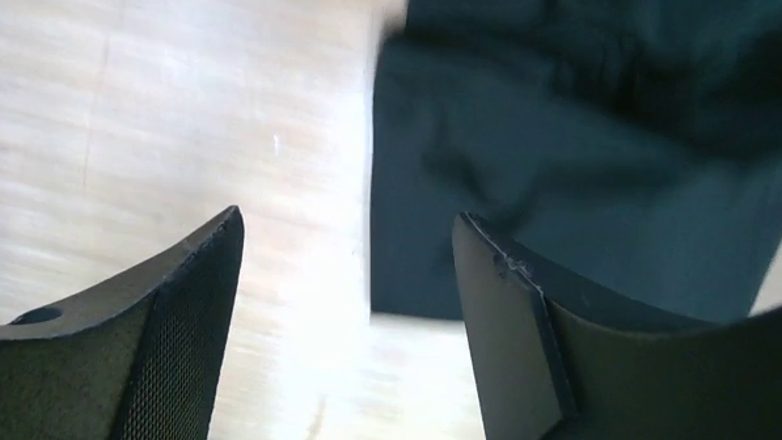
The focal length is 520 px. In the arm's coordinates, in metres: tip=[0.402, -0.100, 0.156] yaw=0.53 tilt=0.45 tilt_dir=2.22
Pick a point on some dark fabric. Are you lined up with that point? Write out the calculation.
Dark fabric: at (579, 80)
Going straight down, the gripper lands at: (369, 80)
Error right in the picture ≈ 0.106 m
Error up in the picture ≈ 0.006 m
Picture right, in the arm's axes = (cos(yaw), sin(yaw)) = (cos(0.53), sin(0.53)) = (0.863, 0.506)
Picture up, in the arm's axes = (-sin(yaw), cos(yaw)) = (-0.506, 0.863)
Move = error right * picture right + error up * picture up = 0.106 * (0.863, 0.506) + 0.006 * (-0.506, 0.863) = (0.088, 0.059) m
Goal = tip + move = (0.402, -0.100) + (0.088, 0.059) = (0.490, -0.041) m
Distance to move = sqrt(0.088^2 + 0.059^2) = 0.106 m
Lined up (within 0.02 m)? 0.106 >= 0.02, so no
